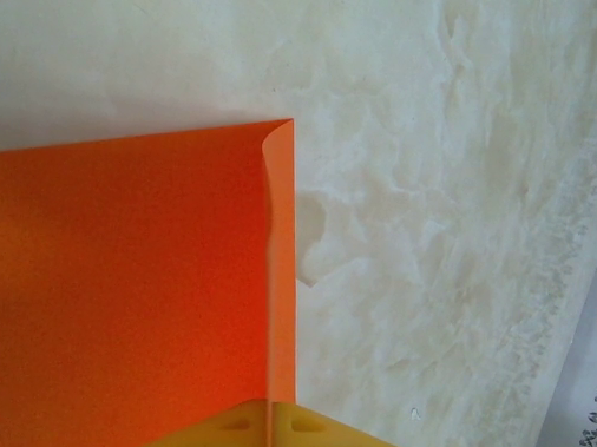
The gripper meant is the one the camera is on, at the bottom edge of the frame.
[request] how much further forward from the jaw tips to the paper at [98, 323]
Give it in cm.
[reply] 1.1 cm
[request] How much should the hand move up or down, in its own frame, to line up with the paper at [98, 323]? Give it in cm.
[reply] Up 1.7 cm
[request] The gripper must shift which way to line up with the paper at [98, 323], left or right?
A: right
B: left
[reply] B
